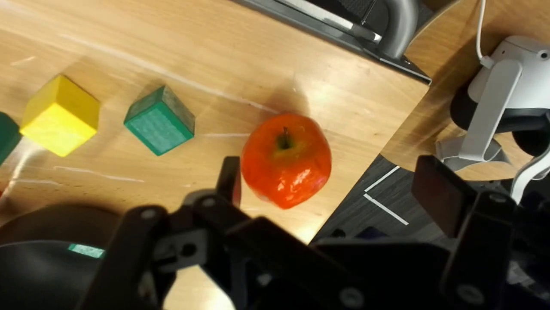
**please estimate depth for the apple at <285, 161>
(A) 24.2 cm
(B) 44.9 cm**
A

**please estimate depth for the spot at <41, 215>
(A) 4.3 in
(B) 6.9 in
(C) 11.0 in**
C

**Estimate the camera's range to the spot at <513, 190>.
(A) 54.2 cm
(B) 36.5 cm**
B

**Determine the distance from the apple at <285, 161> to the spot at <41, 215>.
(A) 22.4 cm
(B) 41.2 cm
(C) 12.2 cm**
A

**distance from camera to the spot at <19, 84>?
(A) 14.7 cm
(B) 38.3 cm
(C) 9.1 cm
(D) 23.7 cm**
D

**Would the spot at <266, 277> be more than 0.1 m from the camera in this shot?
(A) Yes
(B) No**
B

